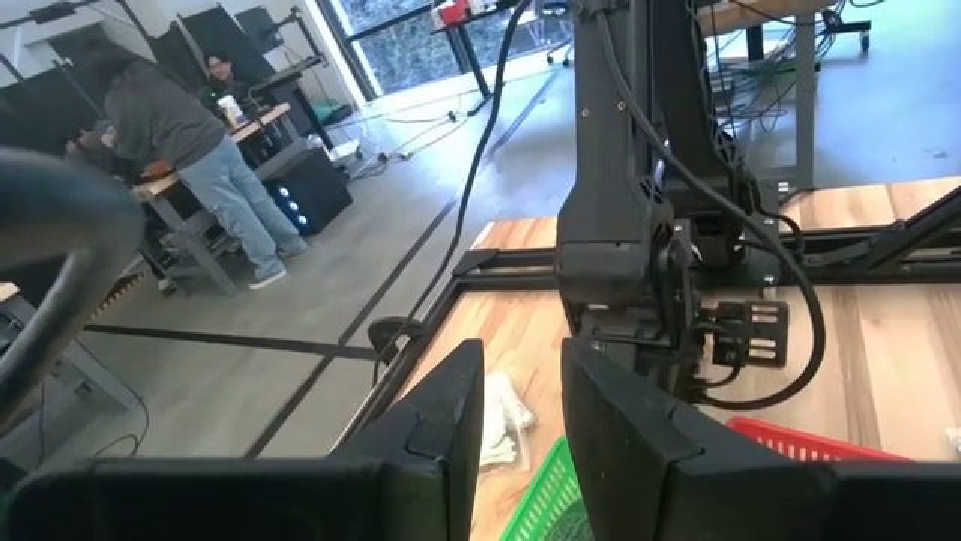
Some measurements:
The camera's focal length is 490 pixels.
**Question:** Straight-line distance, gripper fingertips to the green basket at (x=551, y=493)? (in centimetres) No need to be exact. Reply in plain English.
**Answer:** The gap is 34 cm.

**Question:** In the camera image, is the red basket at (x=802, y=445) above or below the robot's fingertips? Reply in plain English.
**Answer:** The red basket at (x=802, y=445) appears below the robot's fingertips in the camera image.

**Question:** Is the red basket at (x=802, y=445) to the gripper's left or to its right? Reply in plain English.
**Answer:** That's right.

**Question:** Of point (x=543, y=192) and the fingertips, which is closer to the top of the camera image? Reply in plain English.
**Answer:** Point (x=543, y=192) is nearer the top of the camera image than the fingertips.

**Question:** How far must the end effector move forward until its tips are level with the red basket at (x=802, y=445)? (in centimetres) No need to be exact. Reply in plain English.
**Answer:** About 19 cm along the axis.

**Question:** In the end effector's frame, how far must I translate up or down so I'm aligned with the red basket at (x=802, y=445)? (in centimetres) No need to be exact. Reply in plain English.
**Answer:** You'd move 18 cm down.

